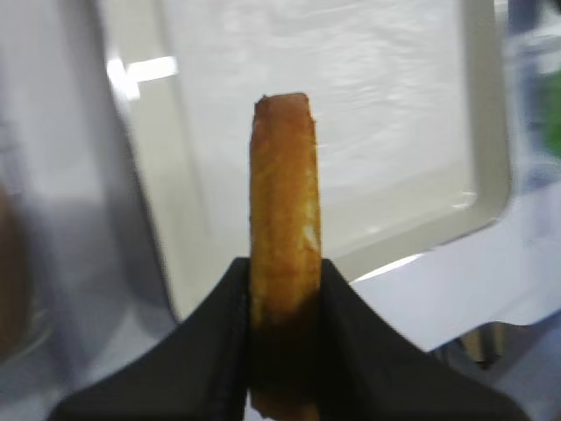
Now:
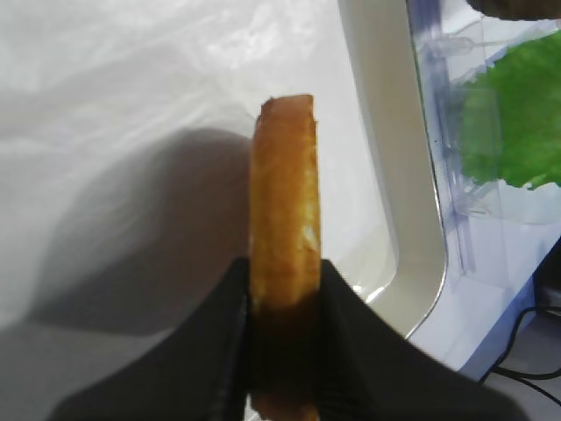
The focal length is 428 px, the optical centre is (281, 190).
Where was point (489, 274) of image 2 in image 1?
out of view
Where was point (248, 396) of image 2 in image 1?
on the gripper
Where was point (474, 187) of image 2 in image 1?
[552, 155]
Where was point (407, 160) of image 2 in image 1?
[485, 109]
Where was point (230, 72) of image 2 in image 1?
[371, 32]
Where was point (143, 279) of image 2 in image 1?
hidden
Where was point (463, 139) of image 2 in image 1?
[541, 113]
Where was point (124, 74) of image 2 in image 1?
[319, 23]
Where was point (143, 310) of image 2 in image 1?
hidden
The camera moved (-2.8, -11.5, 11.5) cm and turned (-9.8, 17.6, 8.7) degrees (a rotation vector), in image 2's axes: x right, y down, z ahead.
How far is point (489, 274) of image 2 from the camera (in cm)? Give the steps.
Match in image 1: out of view, so can't triangulate
Estimated depth ≈ 30.2 cm
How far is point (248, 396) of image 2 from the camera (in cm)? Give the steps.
Match in image 1: it moves with the camera, so can't triangulate
Estimated depth ≈ 10.2 cm
